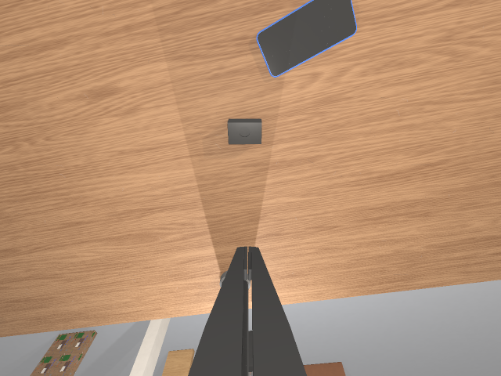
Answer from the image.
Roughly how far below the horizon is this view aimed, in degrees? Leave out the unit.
60
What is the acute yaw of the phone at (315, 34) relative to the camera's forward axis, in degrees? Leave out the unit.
63
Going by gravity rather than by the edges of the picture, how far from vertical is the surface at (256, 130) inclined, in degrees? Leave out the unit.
90
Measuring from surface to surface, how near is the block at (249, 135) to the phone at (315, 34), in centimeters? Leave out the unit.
7
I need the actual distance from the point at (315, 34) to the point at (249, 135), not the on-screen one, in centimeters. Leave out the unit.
19
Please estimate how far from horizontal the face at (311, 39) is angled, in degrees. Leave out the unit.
0
